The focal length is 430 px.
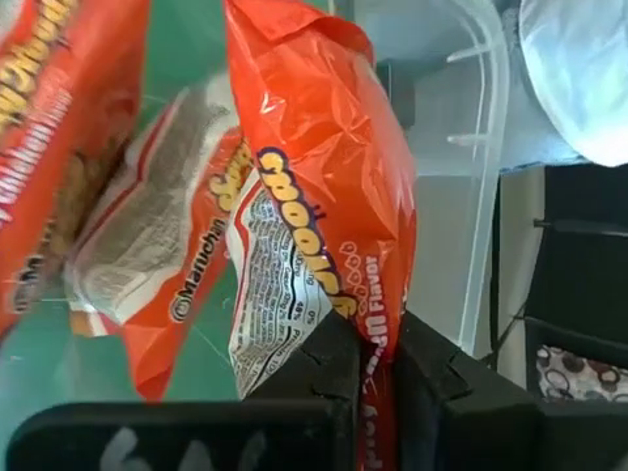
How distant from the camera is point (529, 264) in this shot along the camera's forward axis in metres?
1.648

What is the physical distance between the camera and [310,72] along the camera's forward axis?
7.9 centimetres

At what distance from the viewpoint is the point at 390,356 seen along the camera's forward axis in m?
0.080

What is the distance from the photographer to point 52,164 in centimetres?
11.2

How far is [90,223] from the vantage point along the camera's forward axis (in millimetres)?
140

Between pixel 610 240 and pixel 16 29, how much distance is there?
5.673 ft

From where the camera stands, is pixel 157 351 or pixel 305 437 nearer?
pixel 305 437

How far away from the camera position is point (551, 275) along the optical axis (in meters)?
1.570

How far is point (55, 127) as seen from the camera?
0.363ft

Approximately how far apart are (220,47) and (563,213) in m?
1.679

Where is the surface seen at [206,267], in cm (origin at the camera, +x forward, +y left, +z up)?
(13.0, 3.3, -1.0)

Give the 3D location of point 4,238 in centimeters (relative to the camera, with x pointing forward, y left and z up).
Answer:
(10.9, 7.8, -0.1)

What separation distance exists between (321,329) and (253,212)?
4.1cm

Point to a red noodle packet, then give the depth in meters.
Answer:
[325,209], 0.079 meters

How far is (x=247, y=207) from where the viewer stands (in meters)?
0.114

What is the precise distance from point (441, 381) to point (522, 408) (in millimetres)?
26

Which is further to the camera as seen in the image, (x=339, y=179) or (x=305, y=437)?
(x=339, y=179)

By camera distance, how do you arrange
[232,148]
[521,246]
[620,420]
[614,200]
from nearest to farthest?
[620,420] → [232,148] → [614,200] → [521,246]
